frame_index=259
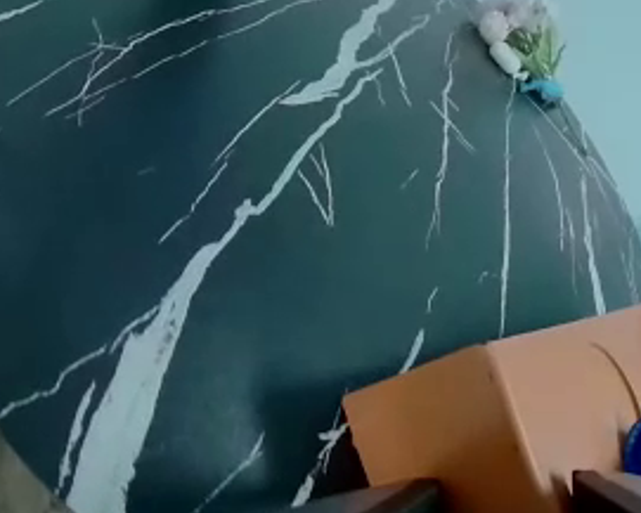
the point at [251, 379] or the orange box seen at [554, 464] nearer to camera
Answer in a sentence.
Looking at the point at [251, 379] and the orange box seen at [554, 464], what sits nearer the lens is the orange box seen at [554, 464].
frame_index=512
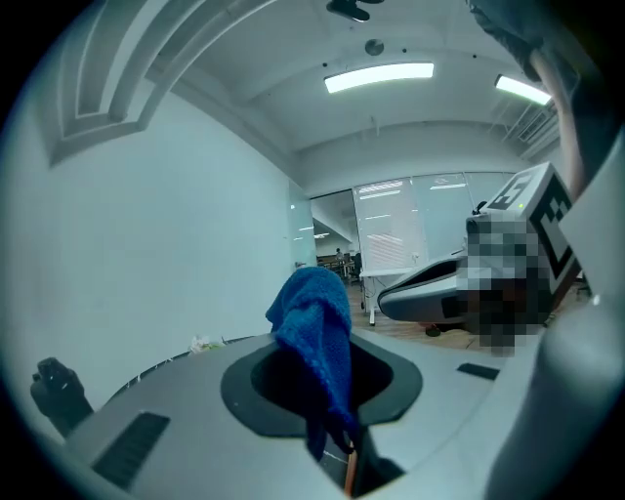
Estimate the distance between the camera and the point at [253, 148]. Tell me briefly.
The point at [253, 148] sits 1553 millimetres from the camera.
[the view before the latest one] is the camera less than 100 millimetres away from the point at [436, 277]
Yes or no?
No.
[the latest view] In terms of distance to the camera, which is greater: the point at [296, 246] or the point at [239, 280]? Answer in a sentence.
For the point at [296, 246] versus the point at [239, 280], the deeper object is the point at [296, 246].
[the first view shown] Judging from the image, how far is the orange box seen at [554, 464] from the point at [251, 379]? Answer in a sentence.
Measured in 3D, the distance from the orange box seen at [554, 464] to the point at [251, 379] is 107 millimetres.
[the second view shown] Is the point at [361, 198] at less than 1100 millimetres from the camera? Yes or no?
No.
